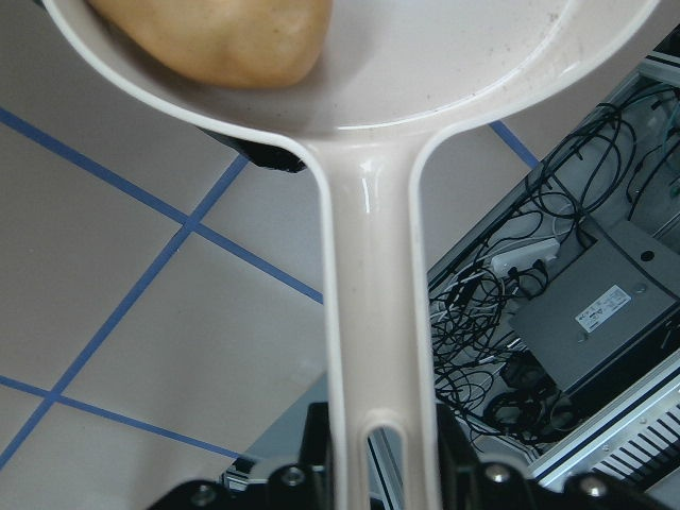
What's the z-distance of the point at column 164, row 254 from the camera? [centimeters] The camera is 47.5 cm from the point at column 164, row 254.
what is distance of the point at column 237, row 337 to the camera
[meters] Roughly 0.558 m.
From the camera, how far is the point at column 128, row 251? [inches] 18.3 in from the camera.
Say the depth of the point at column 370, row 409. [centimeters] Roughly 14.2 cm from the viewpoint.
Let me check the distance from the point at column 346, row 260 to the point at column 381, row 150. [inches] Around 1.4 in, point to point.
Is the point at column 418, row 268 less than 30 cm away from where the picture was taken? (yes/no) Yes
